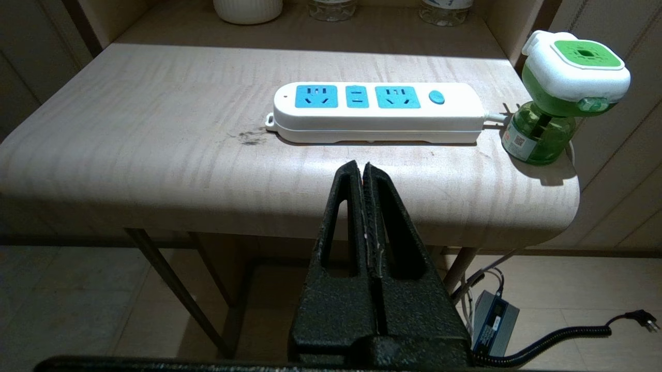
**So how far is the surface at column 269, row 271 from the surface at column 592, row 249 in metres? No need to be exact. Reply in plain English.**
The direct distance between the surface at column 269, row 271 and the surface at column 592, row 249 works out to 1.07 m.

**Depth estimate for the surface at column 491, row 173, please. (in metres) No need to be exact. Reply in plain English.**
The surface at column 491, row 173 appears at a camera distance of 0.25 m.

**From the camera's point of view, is the surface at column 269, row 271 or the surface at column 540, row 68 farther away? Reply in plain English.**
Comparing the surface at column 540, row 68 with the surface at column 269, row 271, the object at greater depth is the surface at column 269, row 271.

**For this image, determine the depth of the surface at column 163, row 63. (in metres) No need to be exact. Reply in plain English.**
The image puts the surface at column 163, row 63 at a depth of 0.37 m.

**For the surface at column 247, row 197 and the surface at column 296, row 50, which is farther from the camera? Reply in plain English.**
In terms of distance to the camera, between the surface at column 247, row 197 and the surface at column 296, row 50 the larger belongs to the surface at column 296, row 50.

